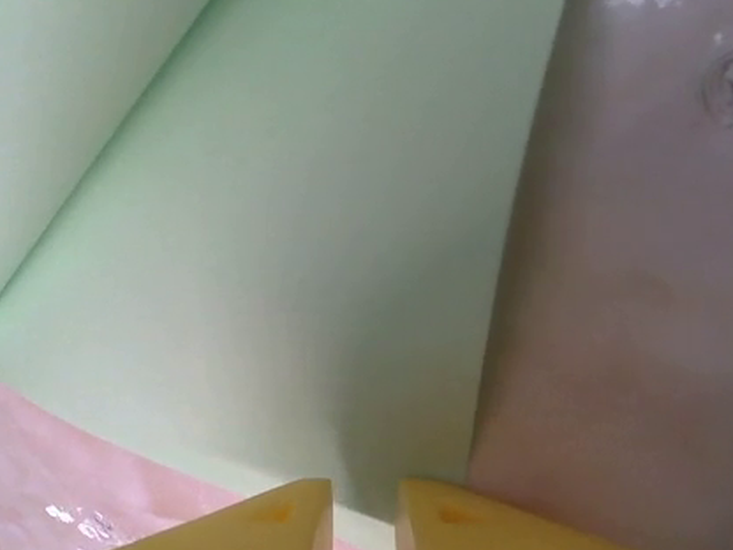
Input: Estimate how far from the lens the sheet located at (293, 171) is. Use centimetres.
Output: 8.1 centimetres
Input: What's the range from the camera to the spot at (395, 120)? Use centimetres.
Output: 7.2 centimetres
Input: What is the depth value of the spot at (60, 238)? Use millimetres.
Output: 104 millimetres
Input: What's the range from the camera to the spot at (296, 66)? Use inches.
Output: 2.9 inches
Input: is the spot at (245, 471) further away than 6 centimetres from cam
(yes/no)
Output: Yes
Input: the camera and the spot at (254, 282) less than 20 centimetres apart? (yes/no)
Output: Yes
